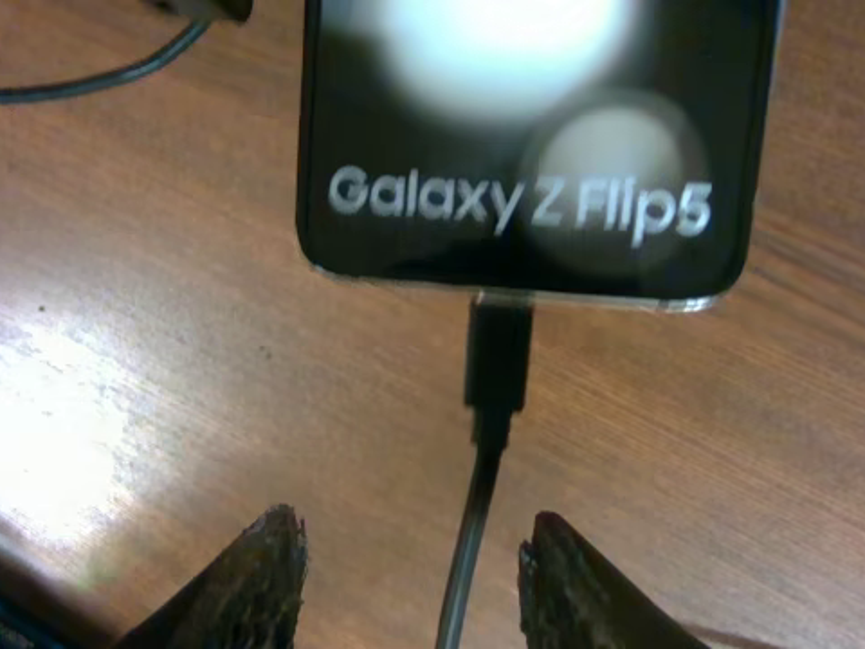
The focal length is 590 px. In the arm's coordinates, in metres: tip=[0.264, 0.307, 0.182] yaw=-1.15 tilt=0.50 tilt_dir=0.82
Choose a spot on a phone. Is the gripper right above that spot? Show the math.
Phone: pixel (534, 128)
Going straight down, the gripper lands at: (503, 407)
Error right in the picture ≈ 0.019 m
Error up in the picture ≈ 0.065 m
Picture right, in the arm's axes = (cos(yaw), sin(yaw)) = (cos(-1.15), sin(-1.15)) = (0.408, -0.913)
Picture up, in the arm's axes = (-sin(yaw), cos(yaw)) = (0.913, 0.408)
Move = error right × picture right + error up × picture up = 0.019 × (0.408, -0.913) + 0.065 × (0.913, 0.408) = (0.067, 0.009) m
Goal = tip + move = (0.264, 0.307) + (0.067, 0.009) = (0.331, 0.316) m
Distance to move = √(0.067² + 0.009²) = 0.068 m
Lined up (within 0.02 m)? 0.068 ≥ 0.02, so no
